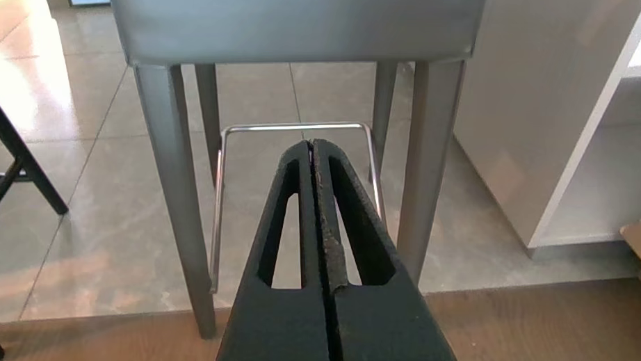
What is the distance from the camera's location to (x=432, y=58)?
483 millimetres

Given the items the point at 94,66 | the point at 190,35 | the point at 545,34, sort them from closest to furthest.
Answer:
the point at 190,35, the point at 545,34, the point at 94,66

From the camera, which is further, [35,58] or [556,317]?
[35,58]

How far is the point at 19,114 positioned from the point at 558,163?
1450mm

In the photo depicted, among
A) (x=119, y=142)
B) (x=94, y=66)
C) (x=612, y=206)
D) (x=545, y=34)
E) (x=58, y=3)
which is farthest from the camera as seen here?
(x=58, y=3)

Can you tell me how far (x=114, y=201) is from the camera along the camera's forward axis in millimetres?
1042

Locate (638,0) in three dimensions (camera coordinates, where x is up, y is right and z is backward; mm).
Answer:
(218, 381, -571)

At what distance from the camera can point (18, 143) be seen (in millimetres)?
843

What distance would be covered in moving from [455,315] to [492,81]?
1.517ft

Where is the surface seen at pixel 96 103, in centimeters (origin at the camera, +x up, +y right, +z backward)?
(24.9, -72.5, -137.4)

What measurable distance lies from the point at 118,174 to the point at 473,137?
867mm

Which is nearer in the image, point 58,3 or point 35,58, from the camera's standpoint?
point 35,58

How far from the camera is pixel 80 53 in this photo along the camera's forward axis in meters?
1.632

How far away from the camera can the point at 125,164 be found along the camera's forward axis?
114.9 centimetres

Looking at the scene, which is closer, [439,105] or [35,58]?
[439,105]

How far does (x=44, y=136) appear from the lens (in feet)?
4.027

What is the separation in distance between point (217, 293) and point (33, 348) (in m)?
0.338

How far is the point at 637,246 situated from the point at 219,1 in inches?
30.94

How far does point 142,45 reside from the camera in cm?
45.1

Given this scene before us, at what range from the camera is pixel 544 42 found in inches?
29.70

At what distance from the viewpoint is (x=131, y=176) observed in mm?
1111

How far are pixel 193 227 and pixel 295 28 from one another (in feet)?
1.063

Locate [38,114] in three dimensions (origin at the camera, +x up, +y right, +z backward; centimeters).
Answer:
(20.7, -88.5, -131.5)
